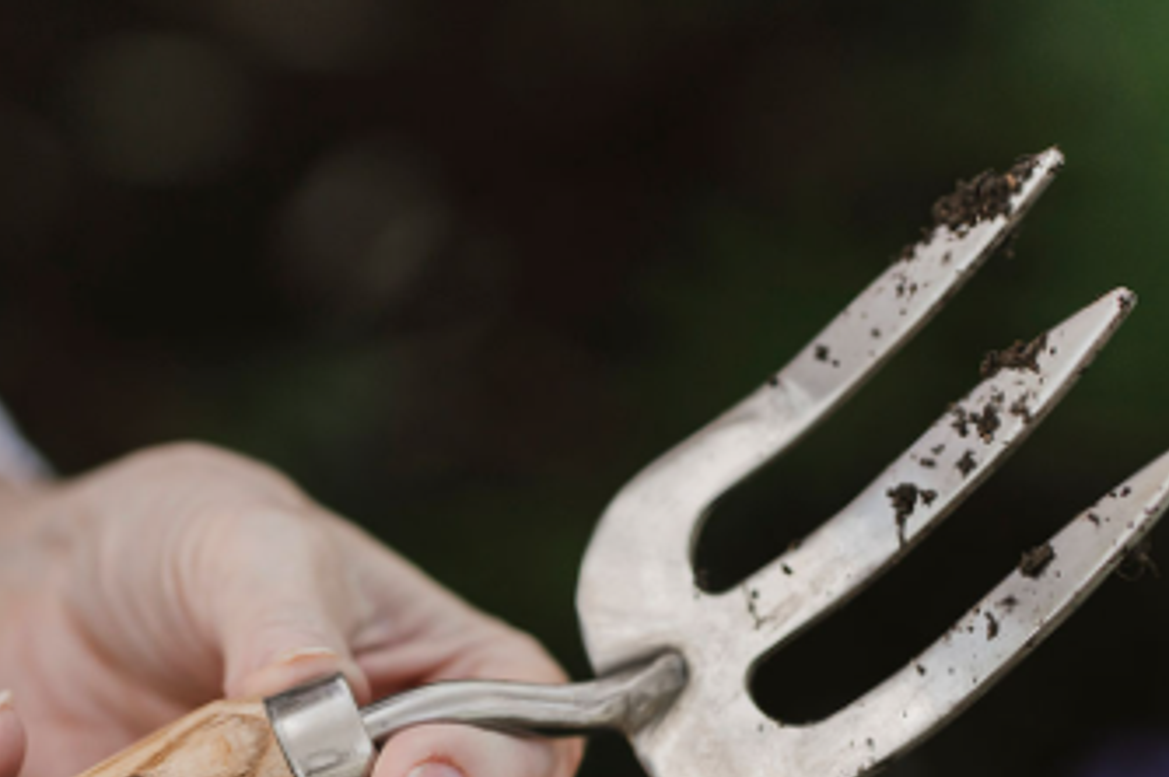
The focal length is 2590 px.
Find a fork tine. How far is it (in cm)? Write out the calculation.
Location: (806, 386)
Edges: (582, 586), (1062, 155)
Size in pixels = sqrt((1062 - 582)**2 + (586 - 155)**2) = 645 px
Real size ~ 11.2 cm
Depth = focal length * real size / size in pixels = 2590 * 11.2 / 645 = 45.0 cm
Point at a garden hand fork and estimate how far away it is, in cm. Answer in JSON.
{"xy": [628, 635], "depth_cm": 44.3}
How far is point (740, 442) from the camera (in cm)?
45.2
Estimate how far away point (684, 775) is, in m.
0.432
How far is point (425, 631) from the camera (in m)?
0.472
